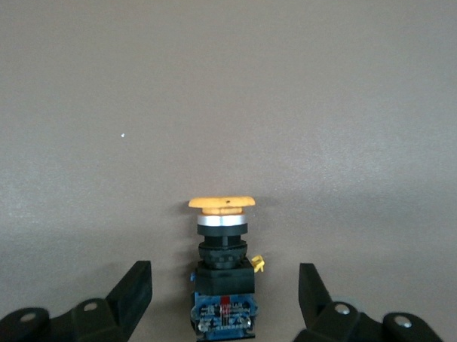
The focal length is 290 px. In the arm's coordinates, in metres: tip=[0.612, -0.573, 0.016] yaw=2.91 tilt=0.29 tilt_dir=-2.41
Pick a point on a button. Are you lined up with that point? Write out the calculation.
Button: at (222, 271)
Where the gripper would land: (225, 283)
Error right in the image ~ -0.003 m
Error up in the image ~ 0.007 m
Image right, in the arm's axes = (cos(yaw), sin(yaw)) = (cos(2.91), sin(2.91)) = (-0.973, 0.230)
Image up, in the arm's axes = (-sin(yaw), cos(yaw)) = (-0.230, -0.973)
Move = error right * image right + error up * image up = -0.003 * (-0.973, 0.230) + 0.007 * (-0.230, -0.973) = (0.001, -0.008) m
New position = tip + move = (0.612, -0.573) + (0.001, -0.008) = (0.613, -0.581) m
Distance to move = sqrt(0.001**2 + (-0.008)**2) = 0.008 m
Lined up (within 0.02 m)? 0.008 < 0.02, so yes
